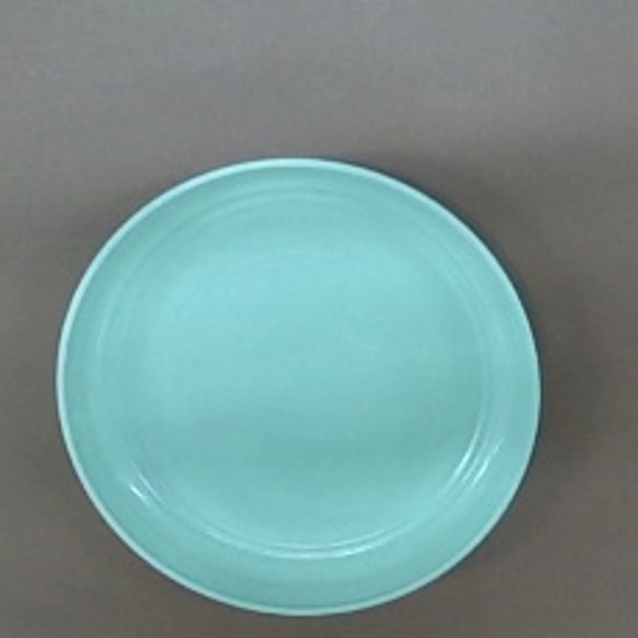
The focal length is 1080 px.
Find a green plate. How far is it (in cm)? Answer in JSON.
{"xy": [302, 374], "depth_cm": 45.9}
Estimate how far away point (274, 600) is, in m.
0.473
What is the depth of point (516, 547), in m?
0.489
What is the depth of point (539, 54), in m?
0.425
